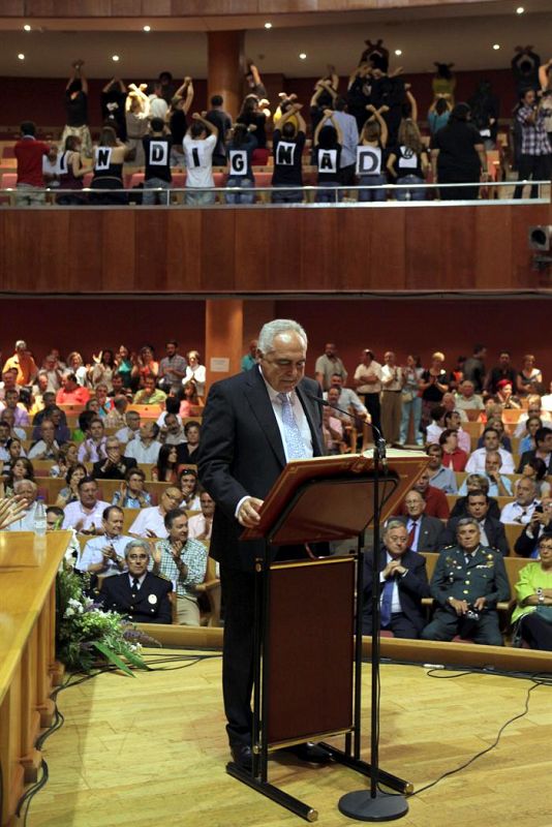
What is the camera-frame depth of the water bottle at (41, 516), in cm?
405.1
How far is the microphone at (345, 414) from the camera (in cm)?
293.6
